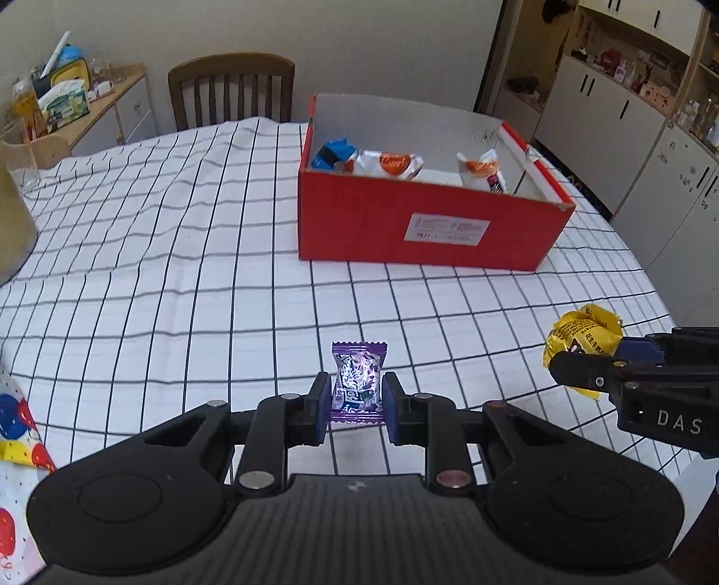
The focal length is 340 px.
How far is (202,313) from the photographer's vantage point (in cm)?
28.4

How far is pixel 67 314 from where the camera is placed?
0.259 metres

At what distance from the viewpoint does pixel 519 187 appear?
14.94 inches

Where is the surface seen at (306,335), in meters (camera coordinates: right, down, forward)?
(-0.041, 0.030, 0.284)

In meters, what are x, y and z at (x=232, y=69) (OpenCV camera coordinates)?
(-0.398, -0.748, 0.854)

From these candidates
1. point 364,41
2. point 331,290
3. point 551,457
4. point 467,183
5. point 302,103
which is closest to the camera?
point 551,457

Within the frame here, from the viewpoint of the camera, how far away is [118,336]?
0.839ft

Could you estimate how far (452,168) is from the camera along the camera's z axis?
469mm

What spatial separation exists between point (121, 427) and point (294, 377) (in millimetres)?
154

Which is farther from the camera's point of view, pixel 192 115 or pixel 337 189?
pixel 192 115

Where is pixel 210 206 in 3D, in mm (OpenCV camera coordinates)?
(-176, -114, 374)

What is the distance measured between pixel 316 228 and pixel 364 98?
0.719ft

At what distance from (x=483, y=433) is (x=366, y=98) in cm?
42.2

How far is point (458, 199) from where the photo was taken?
273 millimetres

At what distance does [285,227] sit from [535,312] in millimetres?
291

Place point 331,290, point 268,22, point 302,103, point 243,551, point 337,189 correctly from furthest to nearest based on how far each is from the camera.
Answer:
point 302,103, point 268,22, point 331,290, point 337,189, point 243,551

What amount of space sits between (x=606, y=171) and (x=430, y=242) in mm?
2171

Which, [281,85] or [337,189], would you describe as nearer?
[337,189]

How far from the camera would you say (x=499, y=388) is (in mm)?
270

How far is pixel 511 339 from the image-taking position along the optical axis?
0.303 meters

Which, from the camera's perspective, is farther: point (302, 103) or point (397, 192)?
point (302, 103)

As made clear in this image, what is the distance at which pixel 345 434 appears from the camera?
0.768 ft

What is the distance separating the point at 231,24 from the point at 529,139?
2.421 meters
